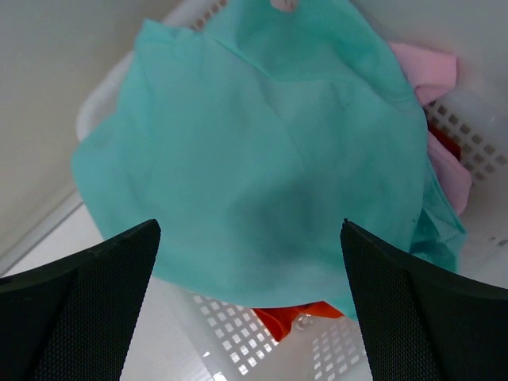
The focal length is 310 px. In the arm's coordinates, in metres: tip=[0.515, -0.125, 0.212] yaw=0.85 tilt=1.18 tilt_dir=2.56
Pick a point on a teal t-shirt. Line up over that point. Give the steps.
Teal t-shirt: pixel (262, 159)
Going straight down, the gripper lands at: (279, 241)
Error right in the image ≈ -0.007 m
Error up in the image ≈ 0.050 m
Image right, in the arm's axes = (cos(yaw), sin(yaw)) = (cos(0.85), sin(0.85)) = (0.660, 0.751)
Image up, in the arm's axes = (-sin(yaw), cos(yaw)) = (-0.751, 0.660)
Move = error right × image right + error up × image up = -0.007 × (0.660, 0.751) + 0.050 × (-0.751, 0.660) = (-0.042, 0.028) m
New position = tip + move = (0.515, -0.125) + (-0.042, 0.028) = (0.473, -0.097) m
Distance to move = √((-0.042)² + 0.028²) = 0.050 m
Lined up to begin with (within 0.02 m)? 0.050 ≥ 0.02, so no
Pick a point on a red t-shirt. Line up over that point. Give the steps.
Red t-shirt: pixel (286, 318)
Going straight down, the gripper lands at: (279, 241)
Error right in the image ≈ -0.019 m, after correcting for the viewing angle (in raw pixels, the point is right of the landing spot)
Error up in the image ≈ -0.057 m
Image right, in the arm's axes = (cos(yaw), sin(yaw)) = (cos(0.85), sin(0.85)) = (0.660, 0.751)
Image up, in the arm's axes = (-sin(yaw), cos(yaw)) = (-0.751, 0.660)
Move = error right × image right + error up × image up = -0.019 × (0.660, 0.751) + (-0.057) × (-0.751, 0.660) = (0.030, -0.052) m
New position = tip + move = (0.515, -0.125) + (0.030, -0.052) = (0.545, -0.177) m
Distance to move = √(0.030² + (-0.052)²) = 0.060 m
Lined up to begin with (within 0.02 m)? 0.060 ≥ 0.02, so no
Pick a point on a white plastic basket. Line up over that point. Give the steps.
White plastic basket: pixel (229, 337)
Going straight down, the gripper lands at: (279, 241)
Error right in the image ≈ -0.054 m
Error up in the image ≈ -0.069 m
Image right, in the arm's axes = (cos(yaw), sin(yaw)) = (cos(0.85), sin(0.85)) = (0.660, 0.751)
Image up, in the arm's axes = (-sin(yaw), cos(yaw)) = (-0.751, 0.660)
Move = error right × image right + error up × image up = -0.054 × (0.660, 0.751) + (-0.069) × (-0.751, 0.660) = (0.016, -0.086) m
New position = tip + move = (0.515, -0.125) + (0.016, -0.086) = (0.531, -0.211) m
Distance to move = √(0.016² + (-0.086)²) = 0.087 m
Lined up to begin with (within 0.02 m)? 0.087 ≥ 0.02, so no
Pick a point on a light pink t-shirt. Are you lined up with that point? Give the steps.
Light pink t-shirt: pixel (435, 75)
Going straight down, the gripper lands at: (279, 241)
Error right in the image ≈ 0.106 m
Error up in the image ≈ 0.109 m
Image right, in the arm's axes = (cos(yaw), sin(yaw)) = (cos(0.85), sin(0.85)) = (0.660, 0.751)
Image up, in the arm's axes = (-sin(yaw), cos(yaw)) = (-0.751, 0.660)
Move = error right × image right + error up × image up = 0.106 × (0.660, 0.751) + 0.109 × (-0.751, 0.660) = (-0.012, 0.152) m
New position = tip + move = (0.515, -0.125) + (-0.012, 0.152) = (0.503, 0.027) m
Distance to move = √((-0.012)² + 0.152²) = 0.152 m
Lined up (within 0.02 m)? 0.152 ≥ 0.02, so no
